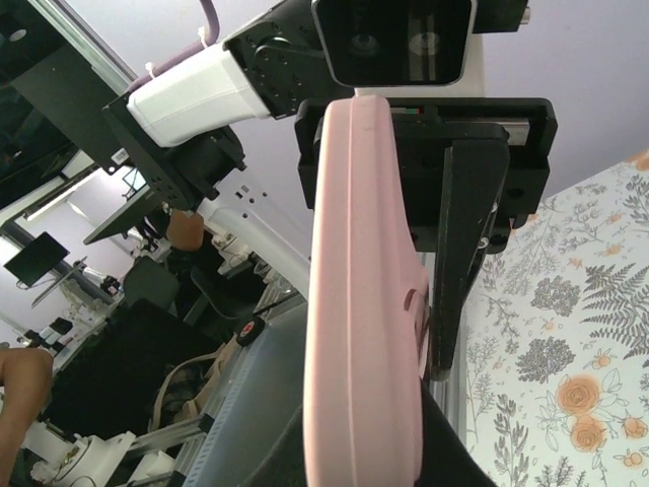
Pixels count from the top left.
d(the surface at (x=90, y=291), the surface at (x=592, y=27)): 358.2 centimetres
the surface at (x=39, y=280) depth (from camera): 323.5 centimetres
the surface at (x=368, y=42) observed depth: 12.4 centimetres
depth order the surface at (x=592, y=27) vs the surface at (x=126, y=423) - farther: The surface at (x=126, y=423)
depth of the surface at (x=90, y=291): 338.9 centimetres
lens-to-surface at (x=476, y=365) distance: 50.5 centimetres
